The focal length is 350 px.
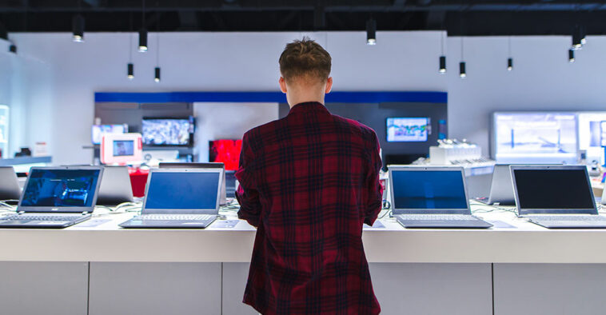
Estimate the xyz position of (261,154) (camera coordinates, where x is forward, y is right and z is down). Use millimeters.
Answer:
(1146, -133, -9)

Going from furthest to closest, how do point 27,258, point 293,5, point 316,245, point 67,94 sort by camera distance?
point 67,94, point 293,5, point 27,258, point 316,245

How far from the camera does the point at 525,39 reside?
727 centimetres

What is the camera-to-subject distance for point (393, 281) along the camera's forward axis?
198cm

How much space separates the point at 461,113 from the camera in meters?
7.21

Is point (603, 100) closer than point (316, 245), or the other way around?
point (316, 245)

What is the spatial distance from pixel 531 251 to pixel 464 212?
1.25 feet

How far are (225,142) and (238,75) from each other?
139 cm

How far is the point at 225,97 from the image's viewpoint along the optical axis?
276 inches

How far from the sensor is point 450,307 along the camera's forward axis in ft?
6.44

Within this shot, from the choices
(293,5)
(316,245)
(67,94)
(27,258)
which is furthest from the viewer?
(67,94)

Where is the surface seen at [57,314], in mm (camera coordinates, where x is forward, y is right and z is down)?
(2031, -1403, 900)

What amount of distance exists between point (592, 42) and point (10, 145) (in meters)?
11.8

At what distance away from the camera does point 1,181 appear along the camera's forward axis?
254 centimetres

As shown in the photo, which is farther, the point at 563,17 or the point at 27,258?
the point at 563,17

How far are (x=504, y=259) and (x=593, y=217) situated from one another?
722 mm

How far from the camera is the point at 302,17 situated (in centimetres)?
754

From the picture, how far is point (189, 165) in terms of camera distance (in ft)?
7.10

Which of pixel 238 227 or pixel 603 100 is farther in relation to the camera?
pixel 603 100

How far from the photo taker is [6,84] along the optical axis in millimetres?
6734

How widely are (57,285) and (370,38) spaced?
4333mm

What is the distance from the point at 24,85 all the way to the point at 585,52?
1137 centimetres

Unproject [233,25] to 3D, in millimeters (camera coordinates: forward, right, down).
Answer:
(7520, -1466, -2805)
